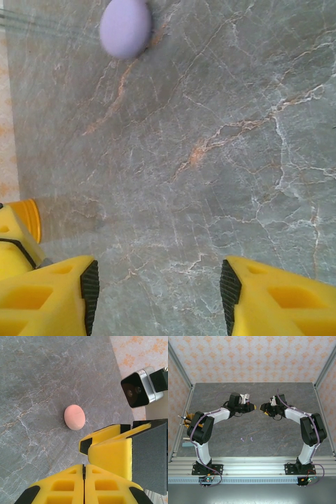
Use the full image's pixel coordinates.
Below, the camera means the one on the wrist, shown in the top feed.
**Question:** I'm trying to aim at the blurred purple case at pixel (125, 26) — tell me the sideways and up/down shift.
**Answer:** 27 millimetres to the left and 77 millimetres up, roughly.

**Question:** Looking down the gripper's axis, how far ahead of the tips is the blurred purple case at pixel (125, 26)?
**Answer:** I'd say 171 millimetres.

